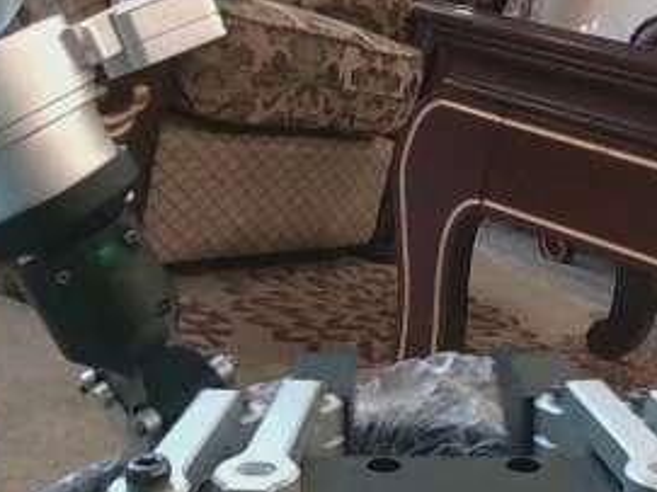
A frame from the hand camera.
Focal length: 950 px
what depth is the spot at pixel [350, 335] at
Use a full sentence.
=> Looking through the camera, the spot at pixel [350, 335] is about 148 centimeters away.
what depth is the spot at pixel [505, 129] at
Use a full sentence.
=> Looking through the camera, the spot at pixel [505, 129] is about 100 centimeters away.
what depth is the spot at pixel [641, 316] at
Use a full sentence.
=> Looking through the camera, the spot at pixel [641, 316] is about 165 centimeters away.
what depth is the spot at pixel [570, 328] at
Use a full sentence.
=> Looking through the camera, the spot at pixel [570, 328] is about 181 centimeters away.
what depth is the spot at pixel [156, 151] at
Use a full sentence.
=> Looking through the camera, the spot at pixel [156, 151] is about 136 centimeters away.
